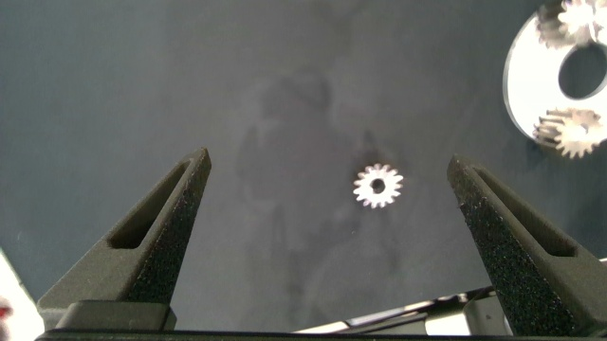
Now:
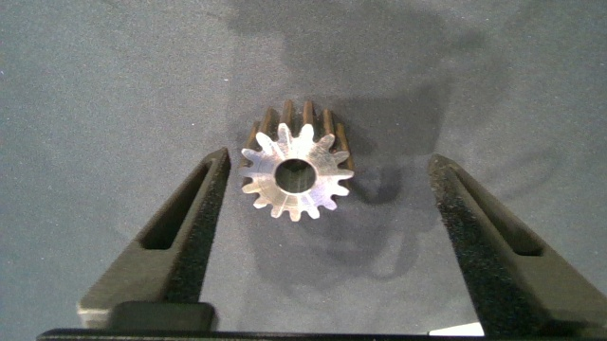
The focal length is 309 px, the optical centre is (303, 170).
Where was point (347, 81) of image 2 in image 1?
[398, 150]
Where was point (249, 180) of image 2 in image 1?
[357, 186]
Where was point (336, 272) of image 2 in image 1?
[380, 251]
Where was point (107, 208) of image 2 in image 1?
[271, 202]
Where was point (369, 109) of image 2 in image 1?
[405, 162]
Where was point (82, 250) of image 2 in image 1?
[245, 227]
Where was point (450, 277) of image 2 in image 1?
[440, 258]
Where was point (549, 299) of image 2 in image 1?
on the gripper
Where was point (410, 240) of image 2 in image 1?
[420, 232]
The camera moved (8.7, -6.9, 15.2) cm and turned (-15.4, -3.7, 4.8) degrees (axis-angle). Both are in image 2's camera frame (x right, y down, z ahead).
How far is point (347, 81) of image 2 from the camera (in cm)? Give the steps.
Match in image 1: (398, 150)
Lens distortion: small
Corrected for the turn = (398, 150) rotated by (15.4, 3.7, -4.8) degrees = (421, 52)
Disparity in x = 421 - 347 = 74 px
Pixels from centre = 421 - 303 = 118 px
Depth = (focal length * move right - pixels from centre * move ahead) / disparity = (309 * 8.7 - 118 * 15.2) / 74 = (2688.3 - 1793.6) / 74 = 894.7 / 74 = 12.1 cm
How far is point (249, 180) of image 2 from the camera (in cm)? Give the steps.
Match in image 1: (357, 186)
Lens distortion: small
Corrected for the turn = (357, 186) rotated by (15.4, 3.7, -4.8) degrees = (377, 96)
Disparity in x = 377 - 249 = 128 px
Pixels from centre = 377 - 303 = 74 px
Depth = (focal length * move right - pixels from centre * move ahead) / disparity = (309 * 8.7 - 74 * 15.2) / 128 = (2688.3 - 1124.8) / 128 = 1563.5 / 128 = 12.2 cm
